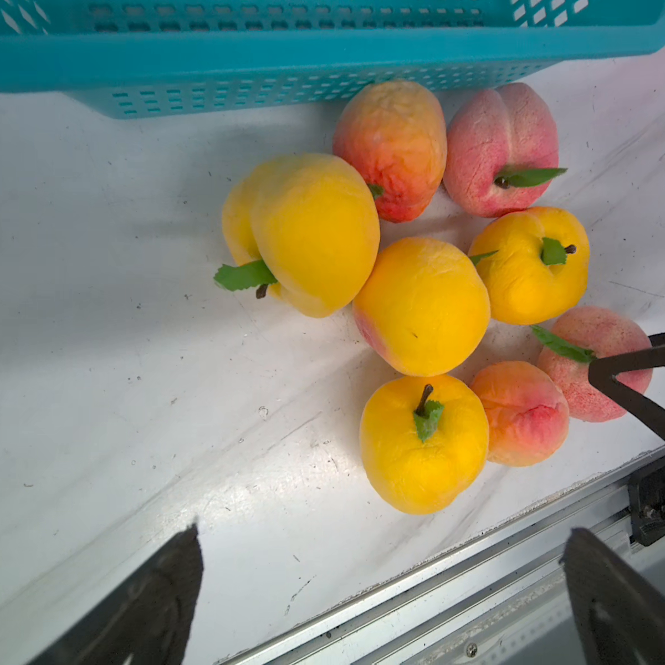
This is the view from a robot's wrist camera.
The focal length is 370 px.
Swinging the camera right or left would put the turquoise basket at pixel column 154, row 56 closer to the centre of view. Which is it? Answer: Left
Viewed in portrait after an anticlockwise quarter-turn, does the turquoise basket at pixel column 154, row 56 lie toward the bottom or top? Answer: Bottom
